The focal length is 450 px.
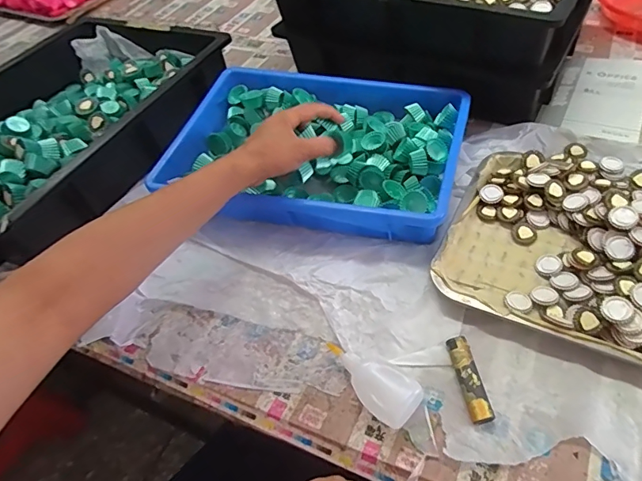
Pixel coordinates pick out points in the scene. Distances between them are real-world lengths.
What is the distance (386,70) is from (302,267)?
31.6 centimetres

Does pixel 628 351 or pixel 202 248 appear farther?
pixel 202 248

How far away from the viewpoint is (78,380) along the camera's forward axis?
125.2 cm

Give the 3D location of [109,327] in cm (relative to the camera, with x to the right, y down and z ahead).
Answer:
(-21.3, 9.0, 51.0)

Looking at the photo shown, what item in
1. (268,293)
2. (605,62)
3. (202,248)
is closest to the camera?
(268,293)

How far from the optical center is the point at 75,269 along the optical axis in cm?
41.2

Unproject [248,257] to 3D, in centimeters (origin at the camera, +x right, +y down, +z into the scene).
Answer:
(-8.2, 2.0, 54.9)

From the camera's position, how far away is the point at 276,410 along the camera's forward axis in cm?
43.5

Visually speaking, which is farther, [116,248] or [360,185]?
[360,185]

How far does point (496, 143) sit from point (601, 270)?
0.22m

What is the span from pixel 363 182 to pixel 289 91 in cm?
21.1

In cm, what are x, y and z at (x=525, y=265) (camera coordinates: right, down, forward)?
(22.6, 2.8, 46.7)

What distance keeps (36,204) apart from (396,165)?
0.41 m

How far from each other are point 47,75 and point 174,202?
523mm

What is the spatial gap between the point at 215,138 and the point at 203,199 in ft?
0.67

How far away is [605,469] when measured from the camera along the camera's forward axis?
0.34 meters

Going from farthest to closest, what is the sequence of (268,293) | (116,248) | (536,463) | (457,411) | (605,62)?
(605,62) > (268,293) > (116,248) > (457,411) > (536,463)

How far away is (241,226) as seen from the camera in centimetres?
58.5

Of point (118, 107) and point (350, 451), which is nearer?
point (350, 451)

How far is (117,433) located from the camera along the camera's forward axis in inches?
48.38

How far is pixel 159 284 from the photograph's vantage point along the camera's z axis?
21.55 inches

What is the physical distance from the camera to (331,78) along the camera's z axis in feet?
2.12

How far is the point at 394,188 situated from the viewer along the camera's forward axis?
545mm
